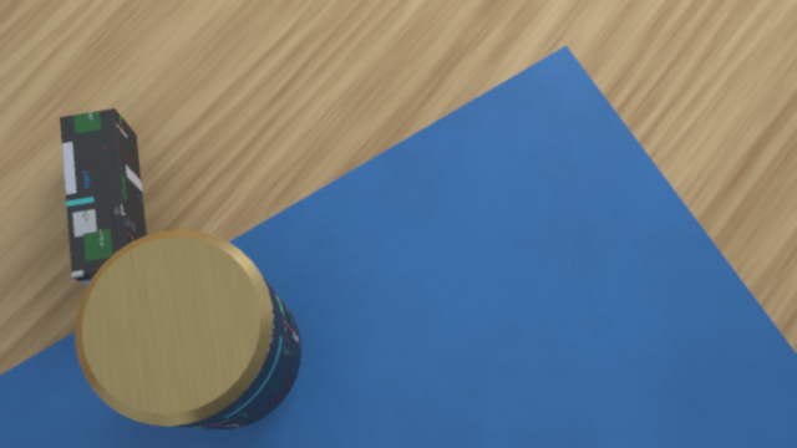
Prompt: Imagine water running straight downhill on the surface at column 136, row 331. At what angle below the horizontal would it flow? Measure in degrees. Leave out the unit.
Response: 0

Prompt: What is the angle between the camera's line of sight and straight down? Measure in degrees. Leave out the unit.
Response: 15

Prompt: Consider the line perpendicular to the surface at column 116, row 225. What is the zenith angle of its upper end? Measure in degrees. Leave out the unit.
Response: 0

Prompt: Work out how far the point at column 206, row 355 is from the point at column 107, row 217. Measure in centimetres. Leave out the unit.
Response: 12.5

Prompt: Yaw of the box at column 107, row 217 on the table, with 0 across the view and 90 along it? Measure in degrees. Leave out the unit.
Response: 80

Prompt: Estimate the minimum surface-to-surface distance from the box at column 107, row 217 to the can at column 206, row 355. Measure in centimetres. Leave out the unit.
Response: 1.9

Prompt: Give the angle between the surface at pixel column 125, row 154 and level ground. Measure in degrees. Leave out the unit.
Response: 89

